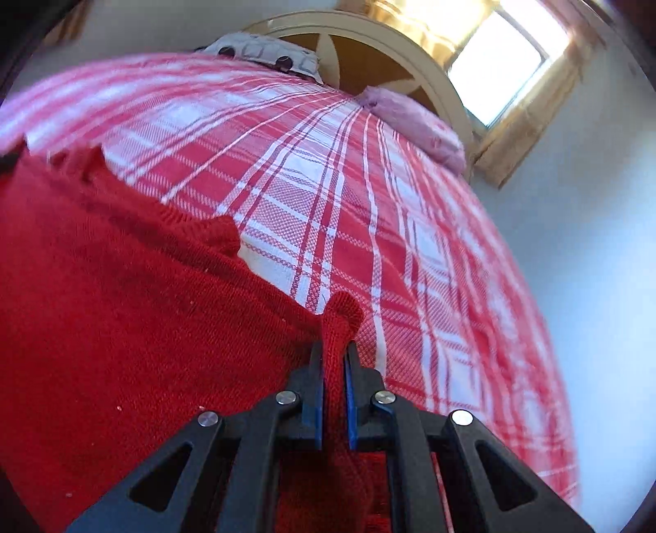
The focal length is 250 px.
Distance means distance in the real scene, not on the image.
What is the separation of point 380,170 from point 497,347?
0.32 meters

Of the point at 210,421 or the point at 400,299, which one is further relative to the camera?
the point at 400,299

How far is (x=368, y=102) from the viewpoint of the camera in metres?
0.92

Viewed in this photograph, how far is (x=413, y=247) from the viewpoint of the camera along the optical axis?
26.0 cm

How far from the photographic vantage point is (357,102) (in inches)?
37.93

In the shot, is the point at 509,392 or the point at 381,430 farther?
the point at 509,392

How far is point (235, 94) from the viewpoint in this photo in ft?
1.10

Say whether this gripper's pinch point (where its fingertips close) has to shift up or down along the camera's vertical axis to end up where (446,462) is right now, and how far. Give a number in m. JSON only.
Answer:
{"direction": "down", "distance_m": 0.017}

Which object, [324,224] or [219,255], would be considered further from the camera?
[324,224]

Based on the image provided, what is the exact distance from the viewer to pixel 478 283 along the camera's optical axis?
1.026 feet

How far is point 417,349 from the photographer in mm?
165

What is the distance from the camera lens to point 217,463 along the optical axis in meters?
0.05

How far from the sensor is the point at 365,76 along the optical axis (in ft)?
3.55

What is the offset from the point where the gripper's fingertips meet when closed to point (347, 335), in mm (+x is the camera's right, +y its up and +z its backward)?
(7, 11, 12)

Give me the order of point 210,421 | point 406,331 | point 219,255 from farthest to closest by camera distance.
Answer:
point 406,331
point 219,255
point 210,421

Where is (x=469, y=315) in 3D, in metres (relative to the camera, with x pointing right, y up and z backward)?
(0.148, -0.036, -0.238)

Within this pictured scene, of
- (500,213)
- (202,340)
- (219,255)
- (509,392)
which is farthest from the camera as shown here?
(500,213)

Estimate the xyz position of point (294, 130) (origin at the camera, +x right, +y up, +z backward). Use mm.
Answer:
(-54, 223, -321)

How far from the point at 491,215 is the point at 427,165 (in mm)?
1200

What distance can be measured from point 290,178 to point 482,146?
1.56m

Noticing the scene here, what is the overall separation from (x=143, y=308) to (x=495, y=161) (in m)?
1.77

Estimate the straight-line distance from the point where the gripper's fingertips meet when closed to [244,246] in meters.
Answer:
0.08

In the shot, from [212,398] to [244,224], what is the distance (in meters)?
0.12

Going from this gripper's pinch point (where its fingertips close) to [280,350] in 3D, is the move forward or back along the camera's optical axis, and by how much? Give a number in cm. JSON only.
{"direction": "back", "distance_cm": 2.0}

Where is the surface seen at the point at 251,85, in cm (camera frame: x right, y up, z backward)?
(-18.4, 45.8, -43.1)

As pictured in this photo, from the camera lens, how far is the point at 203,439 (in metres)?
0.05

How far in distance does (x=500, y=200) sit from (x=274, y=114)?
1744mm
